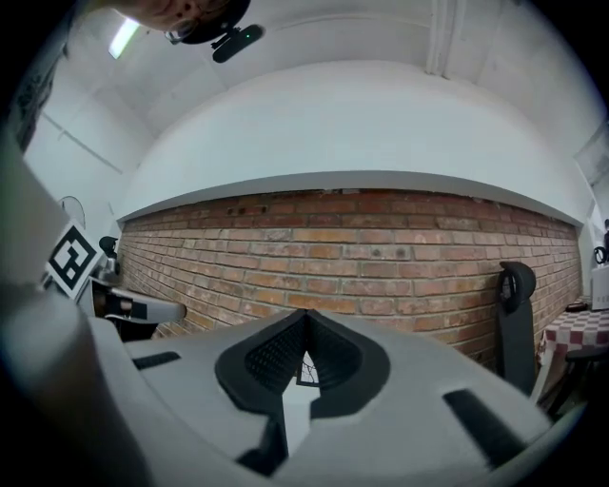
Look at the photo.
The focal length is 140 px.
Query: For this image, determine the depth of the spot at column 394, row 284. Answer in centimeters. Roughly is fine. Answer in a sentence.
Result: The spot at column 394, row 284 appears at a camera distance of 41 cm.
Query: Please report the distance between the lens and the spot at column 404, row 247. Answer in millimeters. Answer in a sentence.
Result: In camera coordinates, the spot at column 404, row 247 has a depth of 432 mm.
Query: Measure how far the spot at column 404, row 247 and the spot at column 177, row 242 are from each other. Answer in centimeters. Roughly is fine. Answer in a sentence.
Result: Going straight from the spot at column 404, row 247 to the spot at column 177, row 242 covers 114 cm.
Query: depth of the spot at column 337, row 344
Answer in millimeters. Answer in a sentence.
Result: From the lens, the spot at column 337, row 344 is about 71 mm away.
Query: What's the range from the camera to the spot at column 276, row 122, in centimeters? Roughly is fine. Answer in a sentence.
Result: The camera sees the spot at column 276, row 122 at a depth of 58 cm.
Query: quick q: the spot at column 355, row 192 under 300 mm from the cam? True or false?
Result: false
